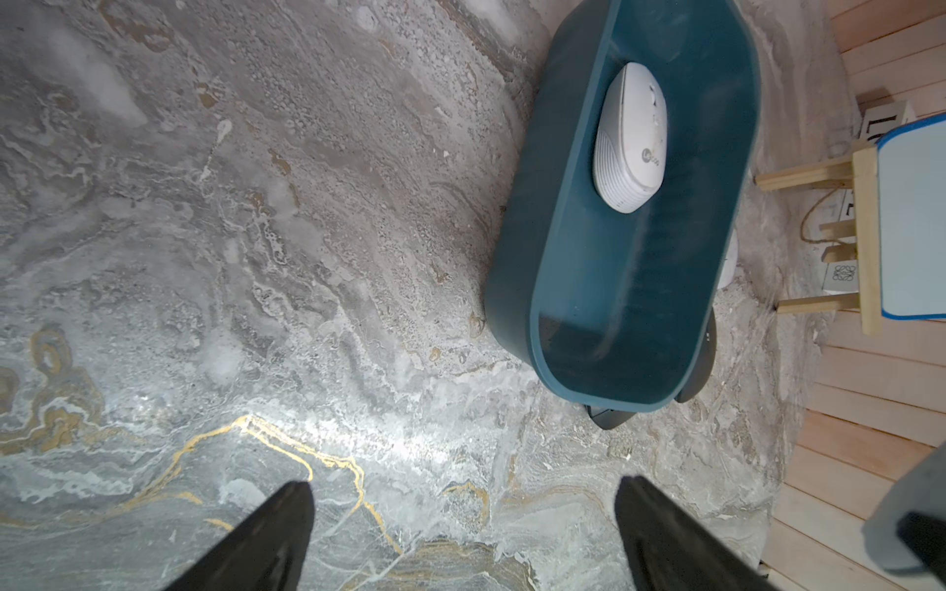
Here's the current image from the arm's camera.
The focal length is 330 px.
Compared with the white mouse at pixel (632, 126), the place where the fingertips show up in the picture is lower.
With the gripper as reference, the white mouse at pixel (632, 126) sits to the right.
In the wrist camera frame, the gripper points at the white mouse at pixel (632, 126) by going up.
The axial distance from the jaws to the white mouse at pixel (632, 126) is 18.2 cm.
